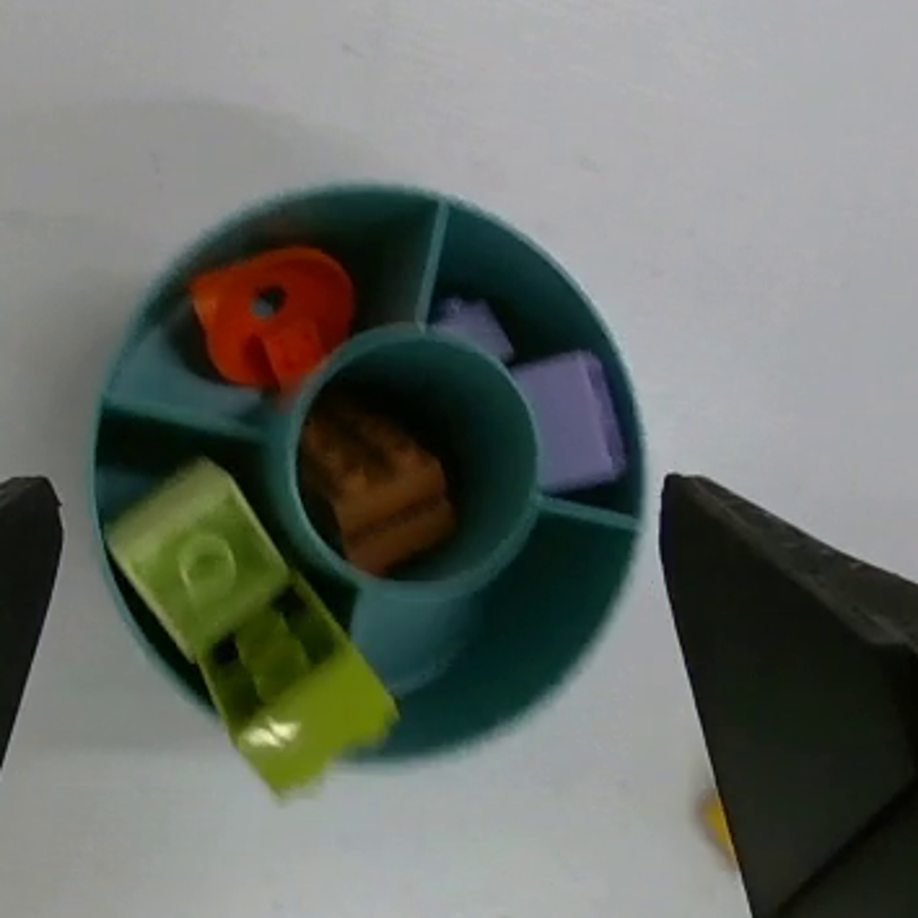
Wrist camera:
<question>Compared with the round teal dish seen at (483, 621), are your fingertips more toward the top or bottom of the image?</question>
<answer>Top.</answer>
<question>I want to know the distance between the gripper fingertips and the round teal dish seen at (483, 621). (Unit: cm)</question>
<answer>Roughly 18.5 centimeters.</answer>
